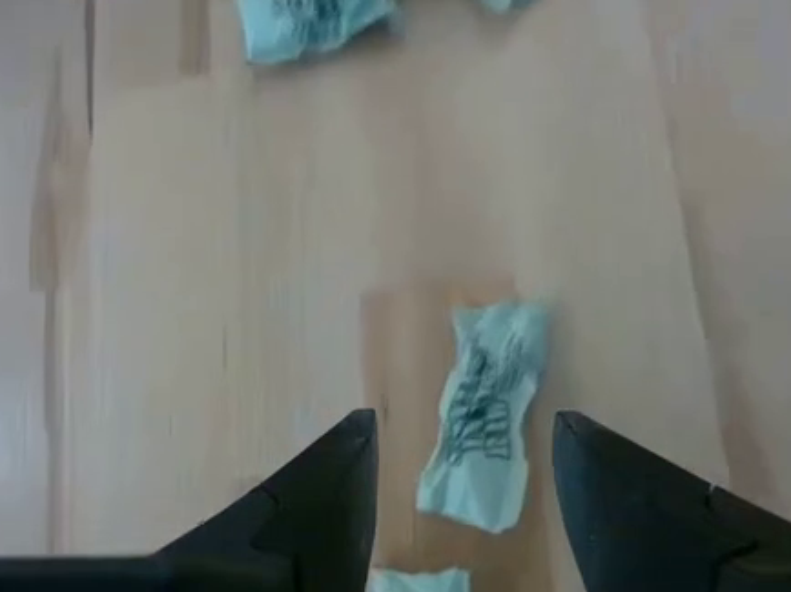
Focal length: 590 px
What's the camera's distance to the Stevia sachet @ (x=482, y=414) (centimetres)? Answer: Estimated at 14.5cm.
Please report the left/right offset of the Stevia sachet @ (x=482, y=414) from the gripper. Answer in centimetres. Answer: Just about 0.7cm right.
